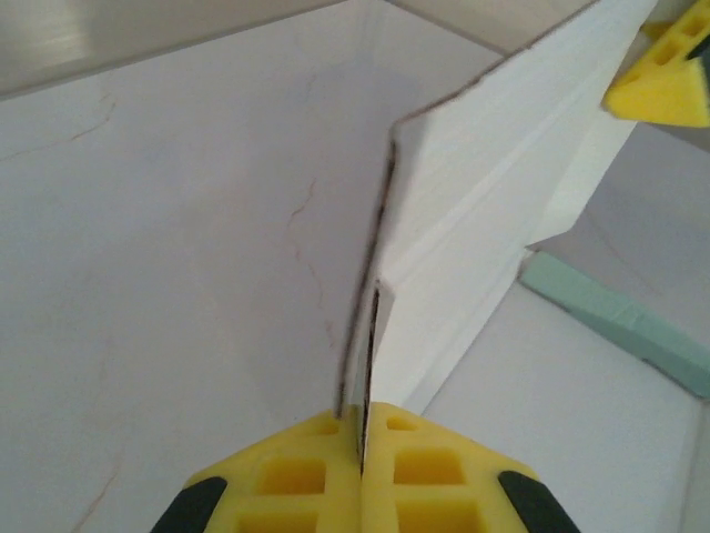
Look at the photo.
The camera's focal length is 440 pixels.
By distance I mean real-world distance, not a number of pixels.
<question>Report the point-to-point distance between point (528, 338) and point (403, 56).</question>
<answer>39.3 cm.</answer>
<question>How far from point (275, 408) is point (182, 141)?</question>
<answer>22.7 cm.</answer>
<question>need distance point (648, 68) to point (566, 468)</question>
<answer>19.4 cm.</answer>
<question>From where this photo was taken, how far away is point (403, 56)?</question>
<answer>52.6 cm.</answer>
